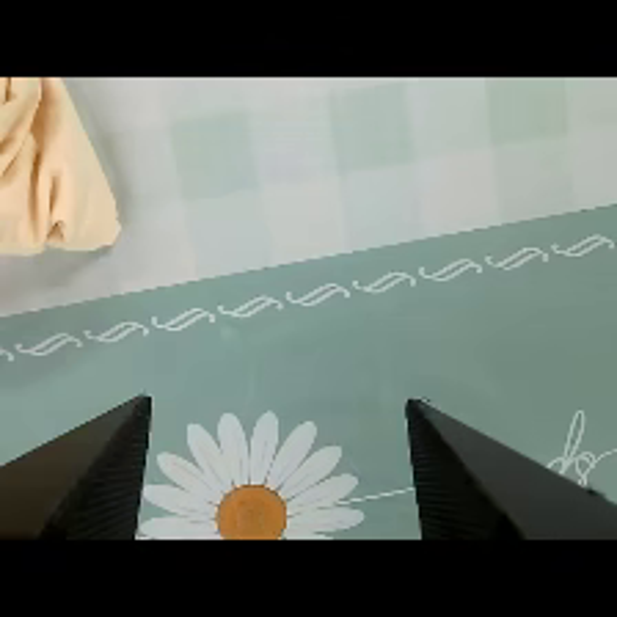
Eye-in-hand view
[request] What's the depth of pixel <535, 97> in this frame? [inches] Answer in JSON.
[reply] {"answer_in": 12.6}
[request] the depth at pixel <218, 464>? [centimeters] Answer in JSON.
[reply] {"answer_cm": 34.8}
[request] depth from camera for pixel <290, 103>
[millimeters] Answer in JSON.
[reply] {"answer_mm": 315}
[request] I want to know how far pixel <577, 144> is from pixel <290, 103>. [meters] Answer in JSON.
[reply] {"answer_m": 0.142}
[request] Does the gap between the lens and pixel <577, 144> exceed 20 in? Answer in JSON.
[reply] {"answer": false}
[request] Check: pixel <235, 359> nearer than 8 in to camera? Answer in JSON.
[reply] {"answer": false}
